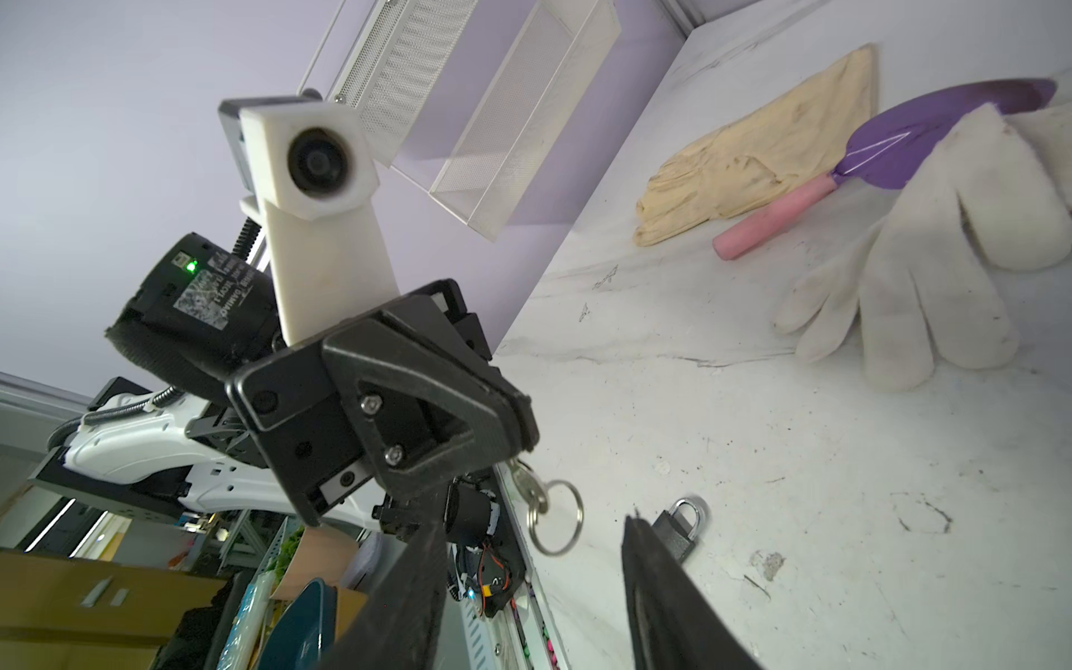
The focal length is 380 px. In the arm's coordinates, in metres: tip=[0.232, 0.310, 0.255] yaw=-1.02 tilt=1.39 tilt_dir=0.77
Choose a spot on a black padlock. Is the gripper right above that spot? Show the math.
Black padlock: at (675, 536)
Where the gripper would land: (864, 648)
Offset right in the picture ≈ -0.084 m
Offset up in the picture ≈ 0.073 m
Picture right, in the arm's axes = (cos(yaw), sin(yaw)) = (cos(-1.02), sin(-1.02)) = (0.523, -0.852)
Picture up, in the arm's axes = (-sin(yaw), cos(yaw)) = (0.852, 0.523)
Move = offset right · picture right + offset up · picture up = -0.084 · (0.523, -0.852) + 0.073 · (0.852, 0.523) = (0.018, 0.110) m
New position = tip + move = (0.232, 0.310) + (0.018, 0.110) = (0.250, 0.420) m
Length of the move = √(0.018² + 0.110²) = 0.111 m
Lined up (within 0.02 m)? 0.111 ≥ 0.02, so no
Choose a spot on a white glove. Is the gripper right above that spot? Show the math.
White glove: at (910, 271)
Where the gripper would land: (864, 648)
Offset right in the picture ≈ 0.132 m
Offset up in the picture ≈ 0.163 m
Picture right, in the arm's axes = (cos(yaw), sin(yaw)) = (cos(-1.02), sin(-1.02)) = (0.523, -0.852)
Picture up, in the arm's axes = (-sin(yaw), cos(yaw)) = (0.852, 0.523)
Move = offset right · picture right + offset up · picture up = 0.132 · (0.523, -0.852) + 0.163 · (0.852, 0.523) = (0.208, -0.027) m
New position = tip + move = (0.232, 0.310) + (0.208, -0.027) = (0.440, 0.283) m
Length of the move = √(0.208² + (-0.027)²) = 0.210 m
Lined up (within 0.02 m)? 0.210 ≥ 0.02, so no
